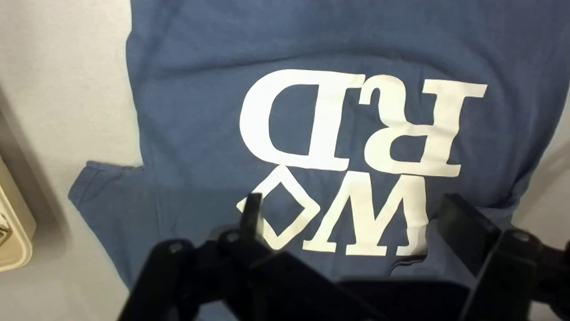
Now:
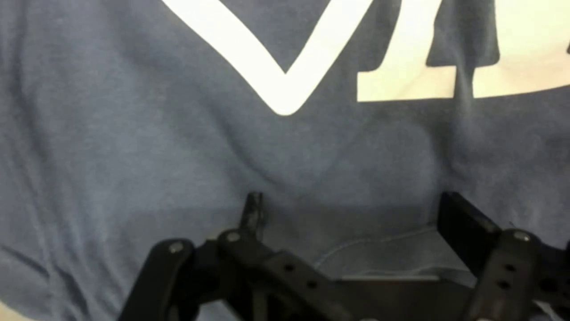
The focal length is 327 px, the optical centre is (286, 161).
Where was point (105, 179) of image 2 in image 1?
hidden
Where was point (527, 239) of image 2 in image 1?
on the gripper
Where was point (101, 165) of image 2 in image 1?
hidden
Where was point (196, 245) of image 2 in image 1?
on the gripper
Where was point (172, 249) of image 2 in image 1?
on the gripper
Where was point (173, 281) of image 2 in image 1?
on the gripper
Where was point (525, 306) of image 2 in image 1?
on the gripper
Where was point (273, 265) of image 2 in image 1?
on the gripper
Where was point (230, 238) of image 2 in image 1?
on the gripper
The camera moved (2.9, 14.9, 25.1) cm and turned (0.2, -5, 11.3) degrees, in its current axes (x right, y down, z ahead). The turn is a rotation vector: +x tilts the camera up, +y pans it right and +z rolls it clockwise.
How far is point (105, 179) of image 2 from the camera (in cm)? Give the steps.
Match in image 1: hidden, so can't triangulate
Estimated depth ≈ 16.4 cm
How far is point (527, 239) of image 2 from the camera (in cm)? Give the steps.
Match in image 1: it moves with the camera, so can't triangulate
Estimated depth ≈ 11.2 cm
